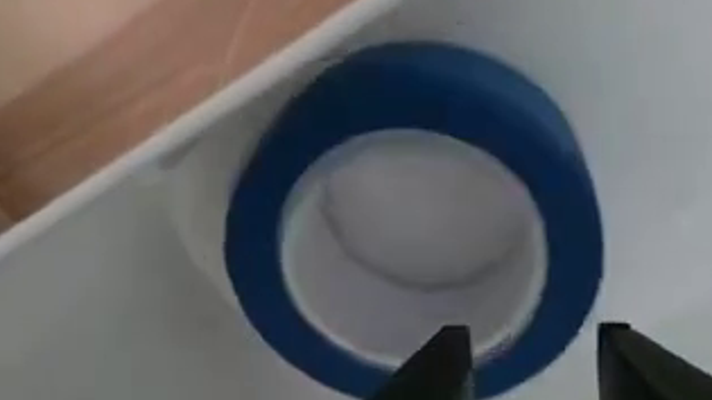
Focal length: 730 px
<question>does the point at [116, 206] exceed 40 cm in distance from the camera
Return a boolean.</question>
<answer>False</answer>
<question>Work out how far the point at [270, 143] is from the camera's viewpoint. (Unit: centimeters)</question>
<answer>13.3</answer>
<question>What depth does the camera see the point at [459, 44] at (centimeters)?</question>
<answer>13.8</answer>
